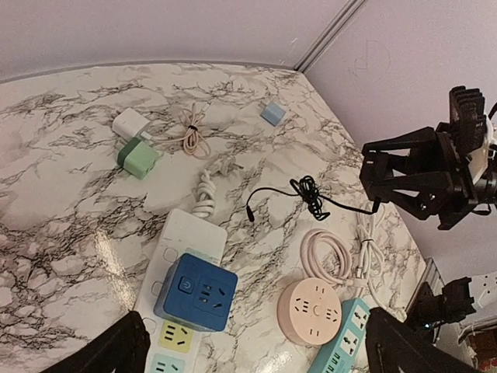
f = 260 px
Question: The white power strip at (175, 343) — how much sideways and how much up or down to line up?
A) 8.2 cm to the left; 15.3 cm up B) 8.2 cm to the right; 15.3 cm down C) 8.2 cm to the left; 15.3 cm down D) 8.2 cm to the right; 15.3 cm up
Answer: C)

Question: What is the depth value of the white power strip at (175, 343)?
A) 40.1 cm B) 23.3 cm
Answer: B)

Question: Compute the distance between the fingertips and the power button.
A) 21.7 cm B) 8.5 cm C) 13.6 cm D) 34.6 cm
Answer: C)

